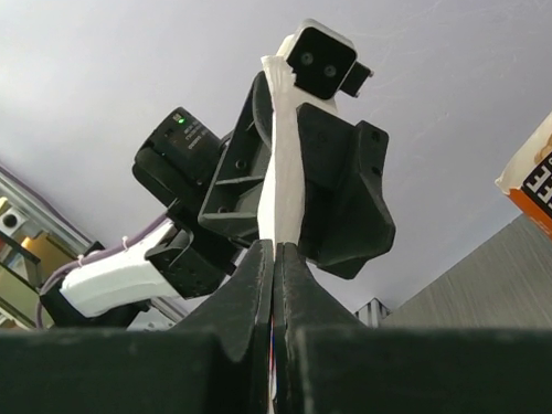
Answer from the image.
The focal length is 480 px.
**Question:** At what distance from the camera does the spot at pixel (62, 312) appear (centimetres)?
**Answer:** 53.8 cm.

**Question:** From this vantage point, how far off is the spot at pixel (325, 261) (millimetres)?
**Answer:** 261 mm.

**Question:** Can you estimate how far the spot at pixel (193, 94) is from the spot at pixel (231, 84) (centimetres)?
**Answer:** 6.4 cm.

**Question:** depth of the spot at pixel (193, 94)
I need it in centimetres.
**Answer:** 75.1 cm.

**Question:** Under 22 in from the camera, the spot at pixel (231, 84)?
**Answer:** No.

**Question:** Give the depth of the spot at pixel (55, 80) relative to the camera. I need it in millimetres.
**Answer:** 773 mm.

